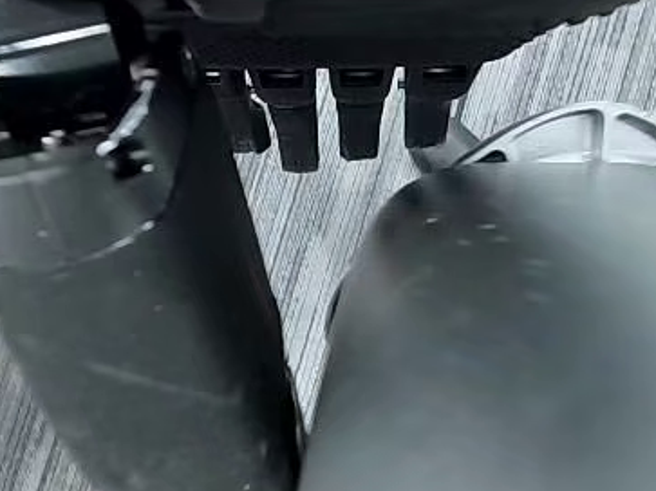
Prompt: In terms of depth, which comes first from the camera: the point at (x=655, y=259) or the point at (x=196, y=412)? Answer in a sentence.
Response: It looks like the point at (x=196, y=412) is nearer.

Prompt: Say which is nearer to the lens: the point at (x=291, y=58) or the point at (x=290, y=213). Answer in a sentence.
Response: The point at (x=291, y=58) is nearer.

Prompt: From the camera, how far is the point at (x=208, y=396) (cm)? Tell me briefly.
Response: Roughly 7.6 centimetres from the viewpoint.

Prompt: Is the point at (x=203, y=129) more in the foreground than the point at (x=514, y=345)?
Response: Yes.

